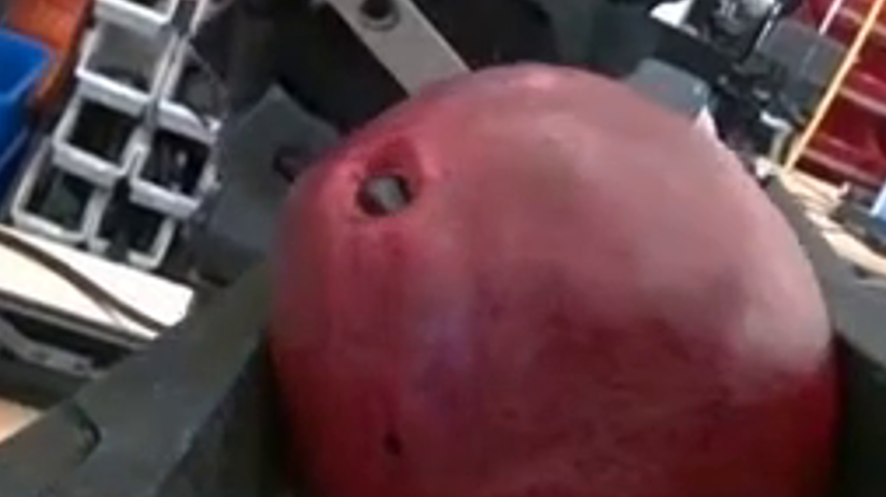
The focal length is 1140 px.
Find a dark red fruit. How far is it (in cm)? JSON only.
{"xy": [558, 334], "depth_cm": 7.8}
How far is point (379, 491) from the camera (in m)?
0.080
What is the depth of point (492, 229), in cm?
8.0
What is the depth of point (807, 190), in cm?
277.3
